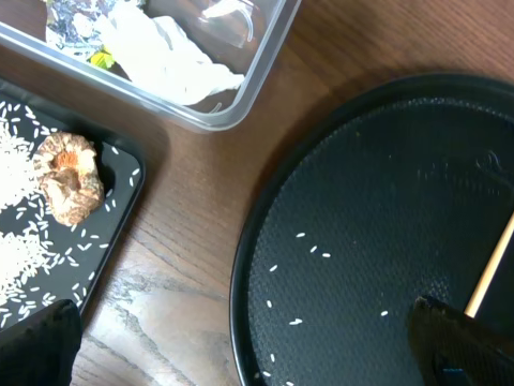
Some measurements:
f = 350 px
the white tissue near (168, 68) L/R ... left
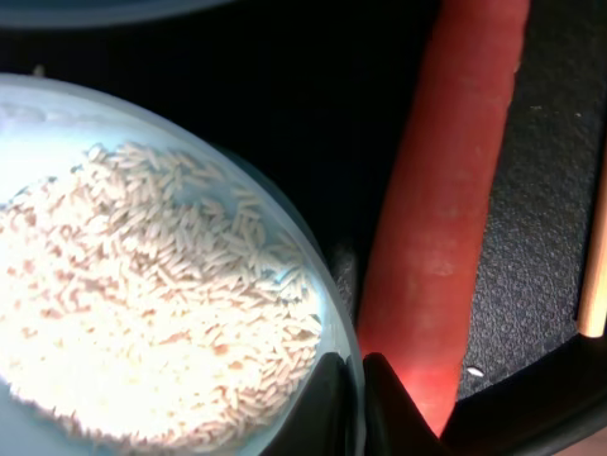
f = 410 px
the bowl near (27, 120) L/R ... left
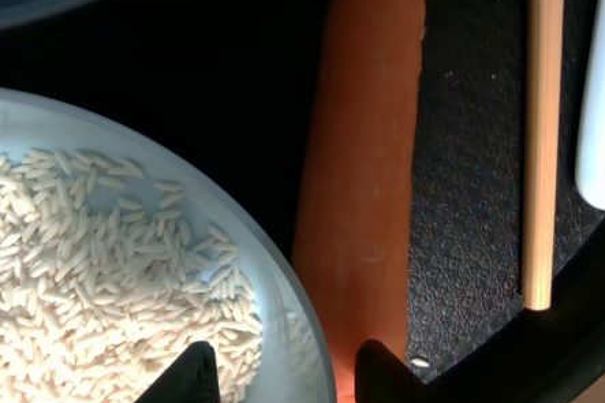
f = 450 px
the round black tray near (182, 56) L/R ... left
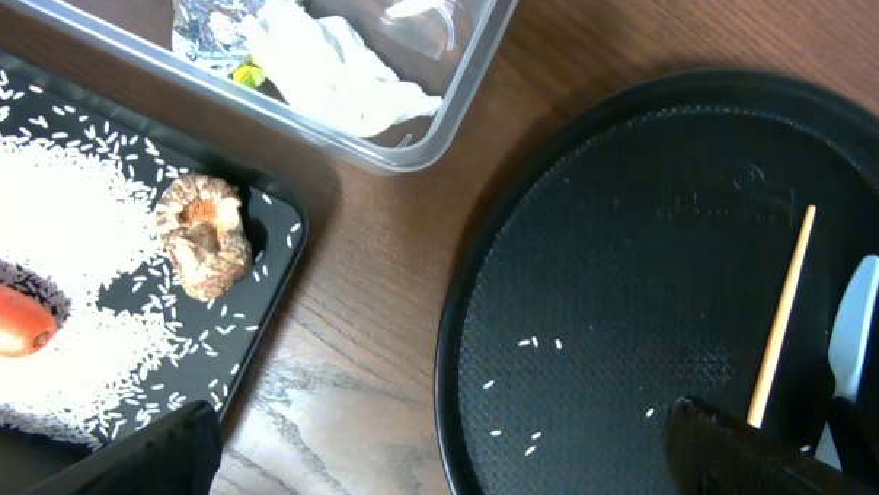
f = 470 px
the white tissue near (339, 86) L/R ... left
